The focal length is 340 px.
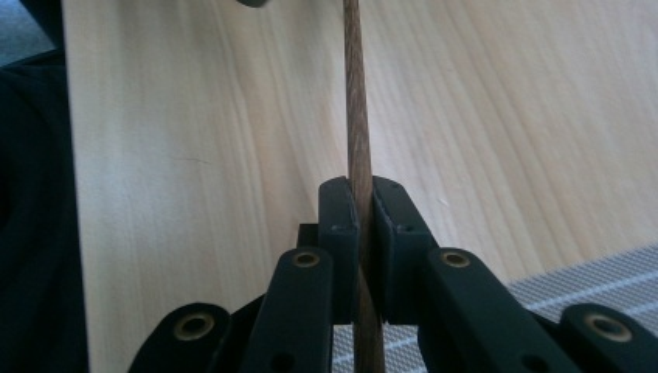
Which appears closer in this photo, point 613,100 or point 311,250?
point 311,250

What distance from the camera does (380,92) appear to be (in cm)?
18.5

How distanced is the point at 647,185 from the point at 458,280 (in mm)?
181

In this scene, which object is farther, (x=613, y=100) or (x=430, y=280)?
(x=613, y=100)

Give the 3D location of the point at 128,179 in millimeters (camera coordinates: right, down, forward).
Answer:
(-99, -3, 166)

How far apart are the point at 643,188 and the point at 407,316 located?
0.176 meters

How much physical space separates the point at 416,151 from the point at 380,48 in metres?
0.065

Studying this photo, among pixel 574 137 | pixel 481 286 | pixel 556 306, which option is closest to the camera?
pixel 481 286

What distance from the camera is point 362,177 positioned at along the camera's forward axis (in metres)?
0.101

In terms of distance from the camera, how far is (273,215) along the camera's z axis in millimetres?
164

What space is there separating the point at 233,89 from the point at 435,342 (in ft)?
0.523

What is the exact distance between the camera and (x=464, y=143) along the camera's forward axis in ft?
0.583

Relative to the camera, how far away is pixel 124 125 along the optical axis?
174 mm

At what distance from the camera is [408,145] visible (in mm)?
177

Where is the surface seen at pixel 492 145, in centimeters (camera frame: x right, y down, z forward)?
(8.7, -2.2, 17.8)

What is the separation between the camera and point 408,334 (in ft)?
0.485

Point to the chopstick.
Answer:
(357, 101)

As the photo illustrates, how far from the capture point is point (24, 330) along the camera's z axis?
0.552 feet
